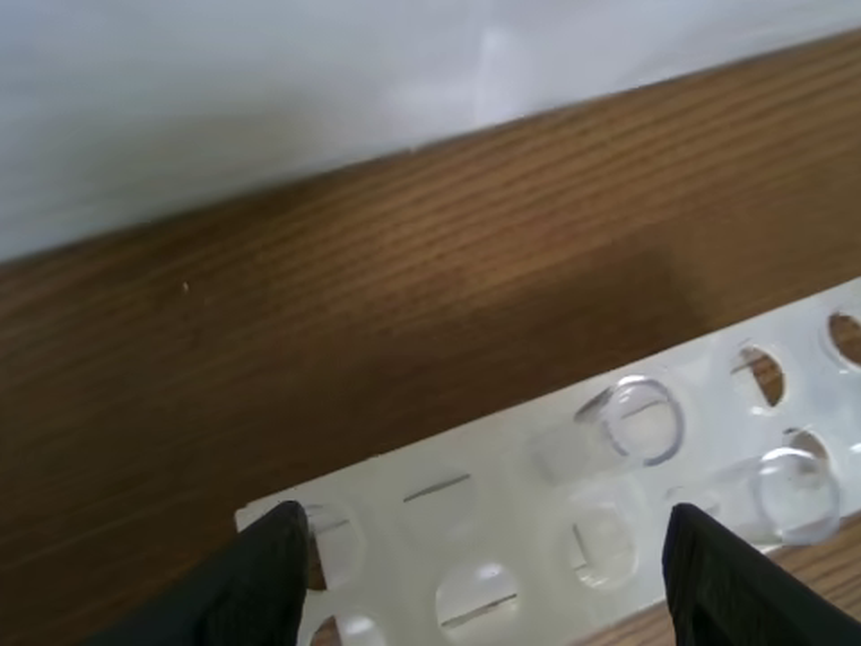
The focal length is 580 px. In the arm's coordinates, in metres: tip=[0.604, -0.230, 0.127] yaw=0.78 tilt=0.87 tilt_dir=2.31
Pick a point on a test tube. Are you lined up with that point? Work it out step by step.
Test tube: at (772, 496)
Spot straight below the gripper: (475, 547)
Gap right in the picture ≈ 0.073 m
Gap up in the picture ≈ 0.015 m
Picture right, in the arm's axes = (cos(yaw), sin(yaw)) = (cos(0.78), sin(0.78)) = (0.711, 0.703)
Picture up, in the arm's axes = (-sin(yaw), cos(yaw)) = (-0.703, 0.711)
Move = gap right * picture right + gap up * picture up = 0.073 * (0.711, 0.703) + 0.015 * (-0.703, 0.711) = (0.041, 0.062) m
Goal = tip + move = (0.604, -0.230) + (0.041, 0.062) = (0.645, -0.168) m
Length of the move = sqrt(0.041^2 + 0.062^2) = 0.074 m
Lined up (within 0.02 m)? 0.074 >= 0.02, so no
